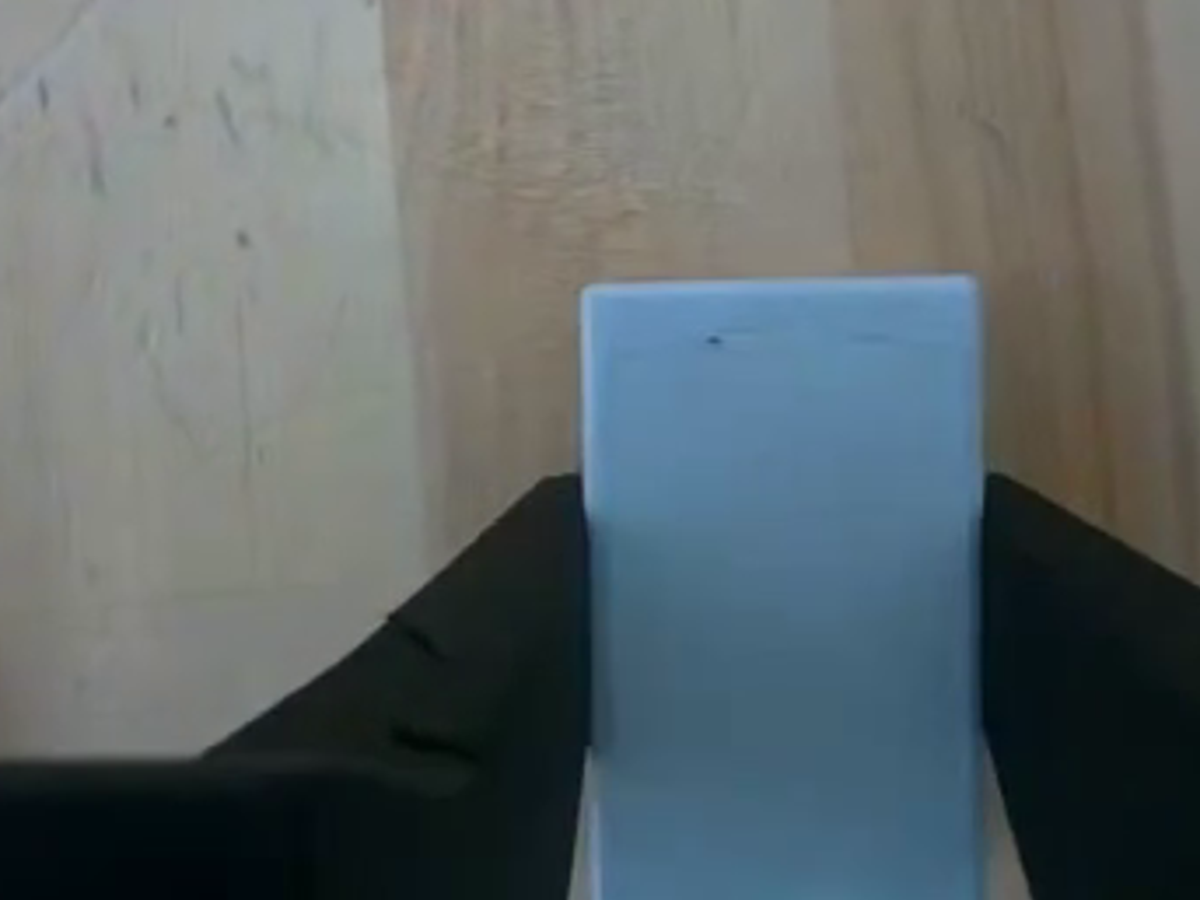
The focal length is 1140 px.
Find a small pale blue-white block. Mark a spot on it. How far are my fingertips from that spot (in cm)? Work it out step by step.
Where the fingertips would meet: pixel (790, 520), depth ≈ 11.0 cm
Small pale blue-white block: pixel (781, 393), depth ≈ 9.0 cm
Forward = object depth - fingertip depth = 9.0 - 11.0 = -2.0 cm
Right of the fingertips ≈ -0.2 cm
Down from the fingertips ≈ -1.3 cm
Distance = √(forward² + right² + down²) = √((-2.0)² + (-0.2)² + (-1.3)²) = 2.4 cm
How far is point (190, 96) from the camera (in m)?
0.10
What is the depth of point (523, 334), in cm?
10.5
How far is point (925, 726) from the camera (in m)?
0.09
